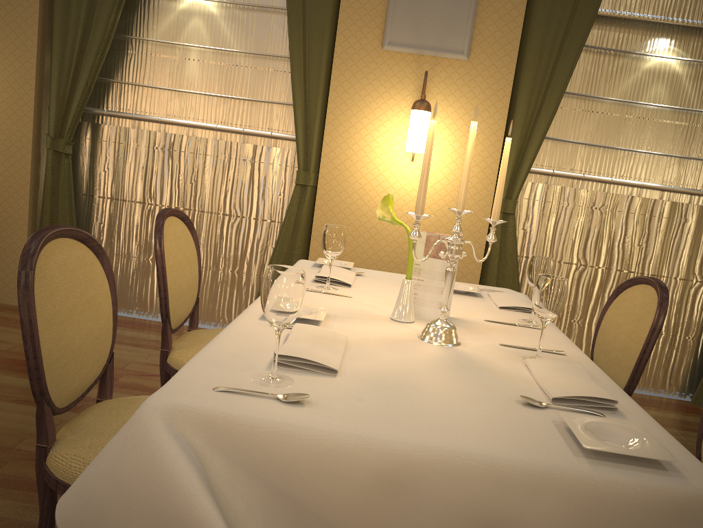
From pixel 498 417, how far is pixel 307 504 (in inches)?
15.9

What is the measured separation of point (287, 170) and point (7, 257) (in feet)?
6.29

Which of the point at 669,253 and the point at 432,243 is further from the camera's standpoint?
the point at 669,253

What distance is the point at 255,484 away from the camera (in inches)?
41.4

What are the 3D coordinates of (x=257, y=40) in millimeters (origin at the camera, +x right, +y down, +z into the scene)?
(-601, -1433, 3905)

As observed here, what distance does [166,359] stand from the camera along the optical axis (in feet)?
7.18

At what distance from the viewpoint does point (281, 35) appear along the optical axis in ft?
12.8

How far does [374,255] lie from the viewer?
382cm

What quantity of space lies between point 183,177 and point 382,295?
229 cm

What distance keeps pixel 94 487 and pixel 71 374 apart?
21.1 inches

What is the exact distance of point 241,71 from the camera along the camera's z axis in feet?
12.9

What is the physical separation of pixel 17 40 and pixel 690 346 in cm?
469

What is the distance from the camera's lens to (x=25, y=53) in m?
3.79

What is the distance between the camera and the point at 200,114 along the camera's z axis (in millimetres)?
4001

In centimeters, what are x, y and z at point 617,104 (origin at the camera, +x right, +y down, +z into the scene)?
(167, -100, 382)

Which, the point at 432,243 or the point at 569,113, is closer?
the point at 432,243

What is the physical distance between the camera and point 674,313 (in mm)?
3927

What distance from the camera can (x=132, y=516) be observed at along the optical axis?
98 cm

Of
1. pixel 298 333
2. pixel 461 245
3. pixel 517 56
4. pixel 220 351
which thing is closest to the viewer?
pixel 220 351

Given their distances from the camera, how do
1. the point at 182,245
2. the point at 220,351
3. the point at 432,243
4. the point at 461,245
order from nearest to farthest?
1. the point at 220,351
2. the point at 461,245
3. the point at 432,243
4. the point at 182,245

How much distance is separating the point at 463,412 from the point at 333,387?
0.26 m

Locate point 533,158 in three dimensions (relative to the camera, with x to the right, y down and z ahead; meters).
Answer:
(1.10, -0.64, 3.70)
